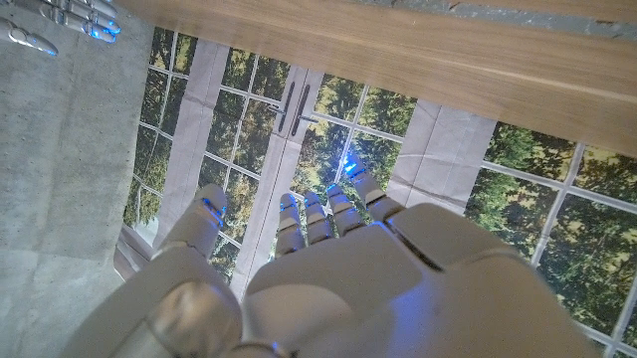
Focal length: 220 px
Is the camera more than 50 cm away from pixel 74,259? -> Yes
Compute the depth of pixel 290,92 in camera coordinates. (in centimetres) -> 58.3 cm
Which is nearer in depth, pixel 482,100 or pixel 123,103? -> Pixel 482,100
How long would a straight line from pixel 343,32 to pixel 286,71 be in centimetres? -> 28.4 cm
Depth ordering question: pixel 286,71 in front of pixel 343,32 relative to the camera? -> No
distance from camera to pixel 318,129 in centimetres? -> 55.3 cm
